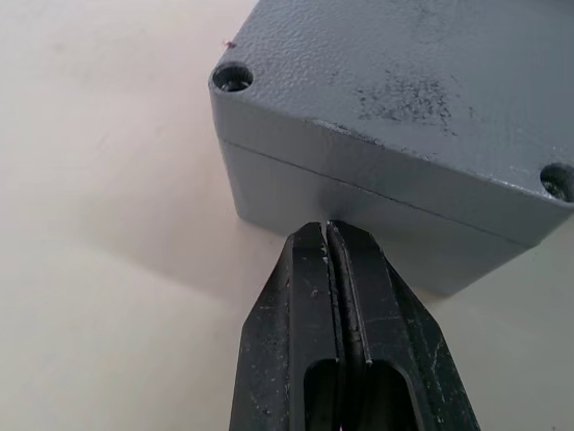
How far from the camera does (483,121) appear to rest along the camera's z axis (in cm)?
7.1

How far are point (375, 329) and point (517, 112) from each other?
46mm

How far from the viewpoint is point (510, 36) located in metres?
0.078

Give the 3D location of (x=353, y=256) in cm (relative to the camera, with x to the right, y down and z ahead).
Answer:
(1.2, 0.7, 7.5)

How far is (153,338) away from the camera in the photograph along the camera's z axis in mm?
107

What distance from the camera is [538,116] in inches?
2.84

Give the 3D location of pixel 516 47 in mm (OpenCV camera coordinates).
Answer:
(45, -33, 78)

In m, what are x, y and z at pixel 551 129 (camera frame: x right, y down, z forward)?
(0.047, -0.015, 0.071)

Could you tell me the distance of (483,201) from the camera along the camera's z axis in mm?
70

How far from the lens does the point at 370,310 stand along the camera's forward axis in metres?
0.064

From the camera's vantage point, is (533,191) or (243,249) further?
(243,249)

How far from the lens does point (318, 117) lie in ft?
0.233

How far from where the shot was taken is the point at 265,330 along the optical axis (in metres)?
0.064

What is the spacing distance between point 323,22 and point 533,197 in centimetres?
4.9

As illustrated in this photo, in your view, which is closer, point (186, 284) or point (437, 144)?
point (437, 144)

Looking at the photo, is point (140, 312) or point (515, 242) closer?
point (515, 242)

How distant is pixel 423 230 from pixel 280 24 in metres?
0.050

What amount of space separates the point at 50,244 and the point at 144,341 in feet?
0.133

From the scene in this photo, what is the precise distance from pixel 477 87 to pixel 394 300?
42 millimetres

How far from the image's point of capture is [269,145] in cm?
8.0
